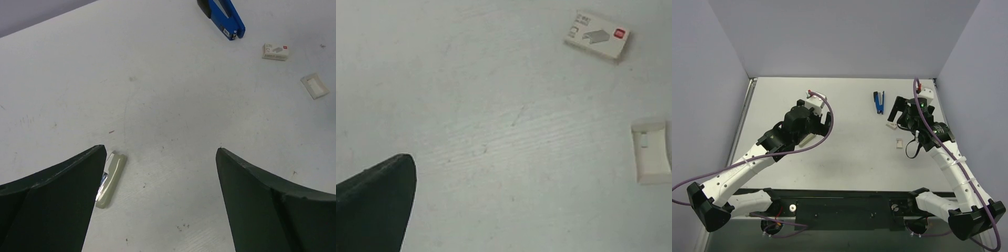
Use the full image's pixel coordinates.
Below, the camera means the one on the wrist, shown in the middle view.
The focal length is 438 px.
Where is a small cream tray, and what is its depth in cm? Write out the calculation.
Pixel: (651, 152)
Endpoints: (648, 122), (656, 184)
Size in the image = √((656 − 648)² + (184 − 122)²) = 63 px
Real size ≈ 5.3 cm
Depth = focal length × real size ÷ size in the image = 438 × 5.3 ÷ 63 = 36.8 cm
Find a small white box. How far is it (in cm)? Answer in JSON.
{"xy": [598, 36], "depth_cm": 38.5}
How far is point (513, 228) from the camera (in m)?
0.396
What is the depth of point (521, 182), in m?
0.399
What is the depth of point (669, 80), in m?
0.386
